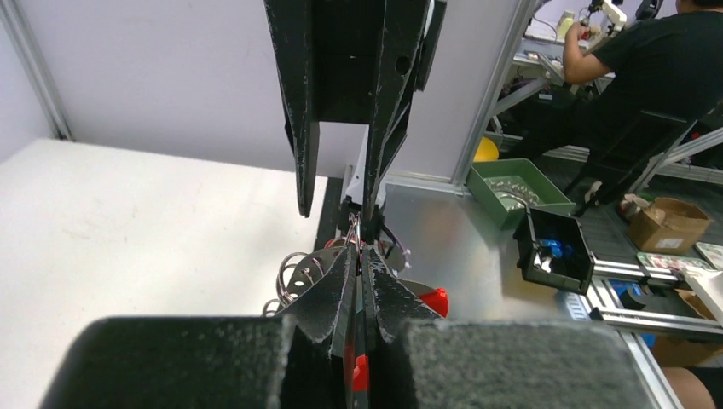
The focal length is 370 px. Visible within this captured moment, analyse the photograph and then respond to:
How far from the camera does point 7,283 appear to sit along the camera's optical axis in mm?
582

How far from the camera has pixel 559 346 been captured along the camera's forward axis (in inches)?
1.24

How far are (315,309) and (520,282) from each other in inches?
29.45

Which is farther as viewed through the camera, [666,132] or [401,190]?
[666,132]

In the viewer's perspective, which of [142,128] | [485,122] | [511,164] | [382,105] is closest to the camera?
[382,105]

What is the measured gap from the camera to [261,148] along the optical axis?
3.085ft

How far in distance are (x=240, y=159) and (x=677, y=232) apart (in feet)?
8.055

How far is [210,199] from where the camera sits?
79.7cm

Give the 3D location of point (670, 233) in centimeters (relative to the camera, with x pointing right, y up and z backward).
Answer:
(177.7, -15.0, -212.9)

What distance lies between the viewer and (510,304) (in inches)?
27.48

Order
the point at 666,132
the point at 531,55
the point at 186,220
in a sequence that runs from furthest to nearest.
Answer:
the point at 531,55, the point at 666,132, the point at 186,220

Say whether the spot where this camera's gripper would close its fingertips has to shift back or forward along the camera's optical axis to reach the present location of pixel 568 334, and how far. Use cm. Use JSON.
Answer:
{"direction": "back", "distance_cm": 11.7}

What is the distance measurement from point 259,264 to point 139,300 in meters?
0.198

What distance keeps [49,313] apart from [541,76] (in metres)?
2.213

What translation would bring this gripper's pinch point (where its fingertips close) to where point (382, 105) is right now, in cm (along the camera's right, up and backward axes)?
(1.0, 7.3, -4.6)

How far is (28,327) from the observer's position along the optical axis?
1.747 feet

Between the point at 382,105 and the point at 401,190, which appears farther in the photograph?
the point at 401,190

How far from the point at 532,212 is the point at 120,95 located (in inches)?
38.90

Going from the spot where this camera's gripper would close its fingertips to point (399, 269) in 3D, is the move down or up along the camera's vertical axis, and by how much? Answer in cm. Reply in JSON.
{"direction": "down", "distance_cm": 10.2}

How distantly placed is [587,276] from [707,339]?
0.261 meters

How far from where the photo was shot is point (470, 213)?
88.9 centimetres

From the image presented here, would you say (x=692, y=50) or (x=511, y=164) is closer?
(x=511, y=164)

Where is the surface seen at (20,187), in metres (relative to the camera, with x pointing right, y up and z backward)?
(-0.708, 0.043, -0.747)

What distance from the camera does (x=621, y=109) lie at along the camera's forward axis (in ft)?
5.145

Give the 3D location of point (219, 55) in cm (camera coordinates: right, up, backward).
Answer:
(-32.0, 33.2, -80.1)

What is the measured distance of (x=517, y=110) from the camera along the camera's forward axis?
2.380 meters

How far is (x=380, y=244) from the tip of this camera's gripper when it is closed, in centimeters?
57.2
